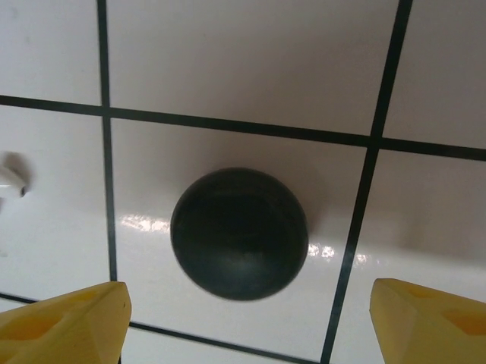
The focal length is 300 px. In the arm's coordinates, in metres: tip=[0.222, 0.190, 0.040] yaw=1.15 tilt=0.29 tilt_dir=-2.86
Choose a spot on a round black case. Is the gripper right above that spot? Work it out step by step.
Round black case: pixel (239, 234)
Where the gripper would land: (255, 275)
Offset right in the image ≈ -0.006 m
Offset up in the image ≈ 0.015 m
Image right, in the arm's axes = (cos(yaw), sin(yaw)) = (cos(1.15), sin(1.15)) = (0.408, 0.913)
Image up, in the arm's axes = (-sin(yaw), cos(yaw)) = (-0.913, 0.408)
Move = offset right × image right + offset up × image up = -0.006 × (0.408, 0.913) + 0.015 × (-0.913, 0.408) = (-0.016, 0.001) m
Target = tip + move = (0.222, 0.190) + (-0.016, 0.001) = (0.206, 0.191) m
Length of the move = √((-0.016)² + 0.001²) = 0.016 m
Lined up (within 0.02 m)? 0.016 < 0.02, so yes
